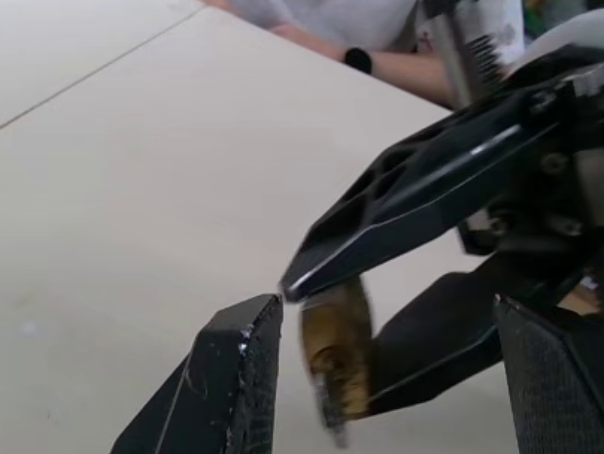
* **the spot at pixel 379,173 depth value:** 12.8 centimetres.
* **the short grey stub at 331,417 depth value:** 11.7 centimetres.
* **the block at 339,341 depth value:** 11.1 centimetres.
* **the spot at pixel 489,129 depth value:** 12.6 centimetres.
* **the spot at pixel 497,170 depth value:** 12.4 centimetres.
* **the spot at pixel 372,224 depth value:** 11.3 centimetres.
